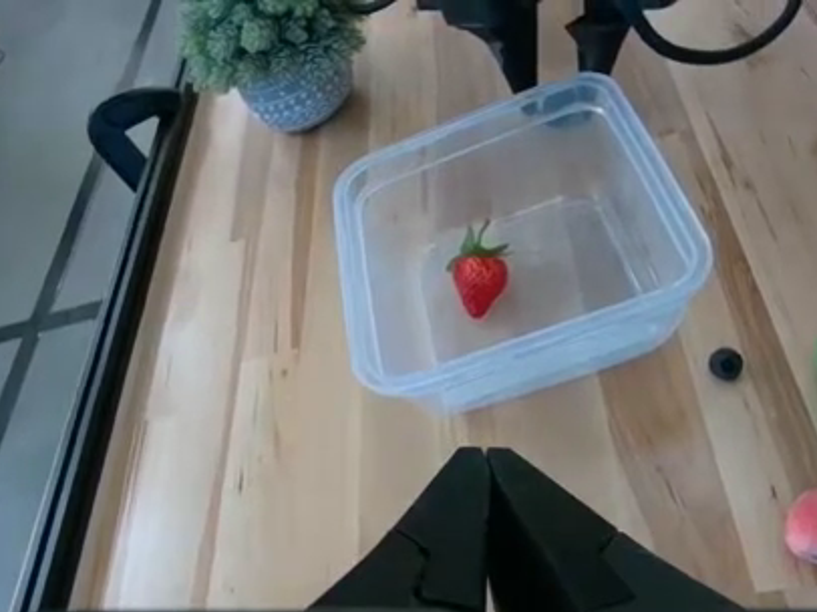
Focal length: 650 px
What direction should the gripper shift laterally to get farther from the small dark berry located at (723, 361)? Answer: left
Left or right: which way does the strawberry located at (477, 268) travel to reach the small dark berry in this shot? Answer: right
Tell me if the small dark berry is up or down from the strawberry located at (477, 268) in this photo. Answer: down
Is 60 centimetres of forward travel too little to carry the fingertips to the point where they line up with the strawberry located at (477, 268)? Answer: nope
